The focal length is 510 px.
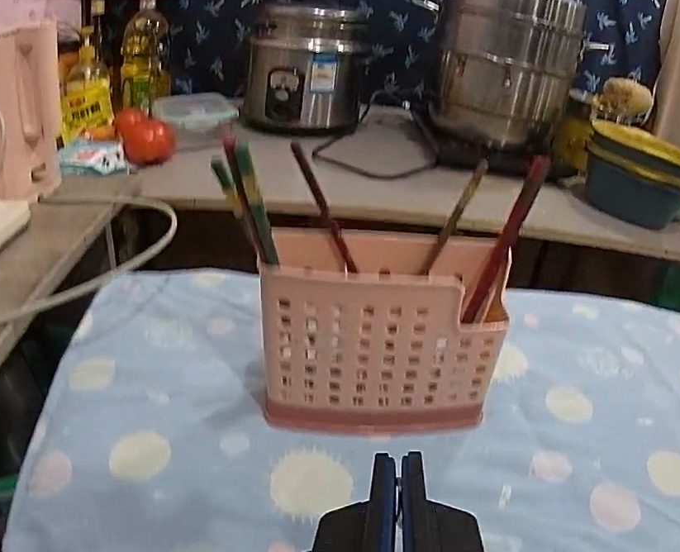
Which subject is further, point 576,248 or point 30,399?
point 576,248

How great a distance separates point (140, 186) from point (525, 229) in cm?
57.5

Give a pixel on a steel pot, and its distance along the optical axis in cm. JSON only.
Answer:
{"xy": [509, 63], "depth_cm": 79.0}

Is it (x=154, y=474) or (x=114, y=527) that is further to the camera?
(x=154, y=474)

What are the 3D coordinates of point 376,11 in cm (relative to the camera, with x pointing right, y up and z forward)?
(7.0, 63.1, 109.5)

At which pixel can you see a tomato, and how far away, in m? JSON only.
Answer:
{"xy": [146, 137], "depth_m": 0.783}

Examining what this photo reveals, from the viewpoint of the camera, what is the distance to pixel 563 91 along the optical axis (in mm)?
842

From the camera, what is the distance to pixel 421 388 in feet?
1.260

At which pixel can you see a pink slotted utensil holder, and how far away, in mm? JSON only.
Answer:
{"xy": [382, 336], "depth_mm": 353}

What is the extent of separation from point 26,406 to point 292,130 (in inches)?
26.82

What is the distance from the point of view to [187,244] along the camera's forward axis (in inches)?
33.98

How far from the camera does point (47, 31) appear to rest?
1.598 ft

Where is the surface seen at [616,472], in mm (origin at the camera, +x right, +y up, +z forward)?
(234, -164, 362)

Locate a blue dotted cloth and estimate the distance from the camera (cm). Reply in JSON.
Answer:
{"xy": [605, 425], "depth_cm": 40.9}

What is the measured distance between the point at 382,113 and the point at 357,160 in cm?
40.9

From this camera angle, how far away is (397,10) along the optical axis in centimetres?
109.1

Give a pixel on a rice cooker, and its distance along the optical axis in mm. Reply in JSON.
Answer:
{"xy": [303, 78], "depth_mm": 901}

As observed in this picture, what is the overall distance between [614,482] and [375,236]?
282 millimetres

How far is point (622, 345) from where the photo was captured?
20.55 inches

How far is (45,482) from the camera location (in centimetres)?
32.8

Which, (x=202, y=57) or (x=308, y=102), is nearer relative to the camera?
(x=308, y=102)

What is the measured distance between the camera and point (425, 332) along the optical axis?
0.354m
